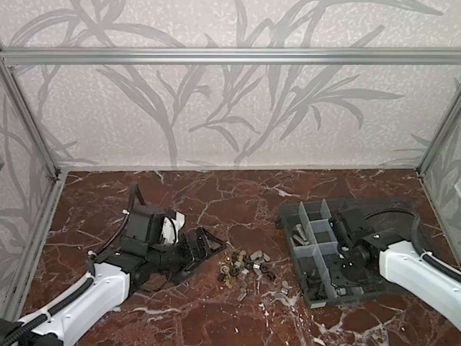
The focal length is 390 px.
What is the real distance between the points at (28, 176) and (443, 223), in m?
1.249
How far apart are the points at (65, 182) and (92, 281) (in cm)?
74.2
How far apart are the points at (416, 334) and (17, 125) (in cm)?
116.6
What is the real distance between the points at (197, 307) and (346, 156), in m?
0.690
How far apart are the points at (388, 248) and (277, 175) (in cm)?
62.7
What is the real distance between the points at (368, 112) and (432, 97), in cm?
17.4
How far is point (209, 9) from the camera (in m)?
0.906
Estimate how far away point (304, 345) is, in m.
0.884
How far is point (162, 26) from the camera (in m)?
0.931
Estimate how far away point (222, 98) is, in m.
1.096
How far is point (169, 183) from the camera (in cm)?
121.3
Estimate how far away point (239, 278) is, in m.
0.996
